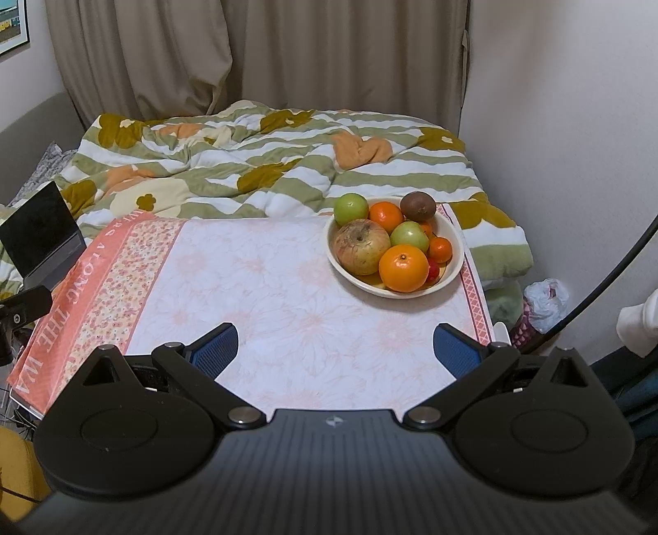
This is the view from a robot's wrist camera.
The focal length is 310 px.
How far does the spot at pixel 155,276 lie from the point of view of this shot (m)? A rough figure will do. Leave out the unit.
0.42

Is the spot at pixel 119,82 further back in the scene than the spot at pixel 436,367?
yes

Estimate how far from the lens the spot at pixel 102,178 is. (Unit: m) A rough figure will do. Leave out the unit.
0.88

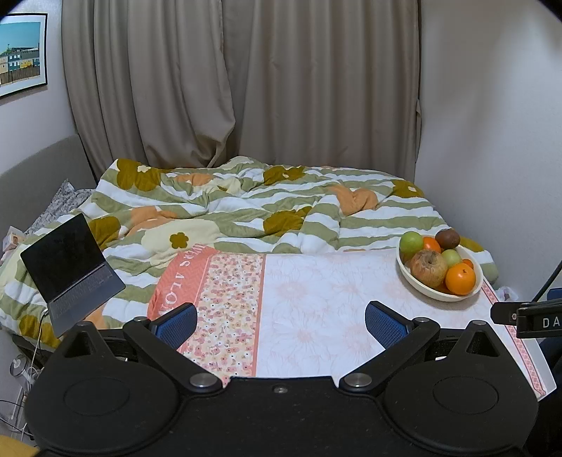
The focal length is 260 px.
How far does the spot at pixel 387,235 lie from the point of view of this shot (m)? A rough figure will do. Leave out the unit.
0.90

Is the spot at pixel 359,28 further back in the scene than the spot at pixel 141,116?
no

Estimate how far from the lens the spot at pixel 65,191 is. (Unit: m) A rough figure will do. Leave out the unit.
1.07

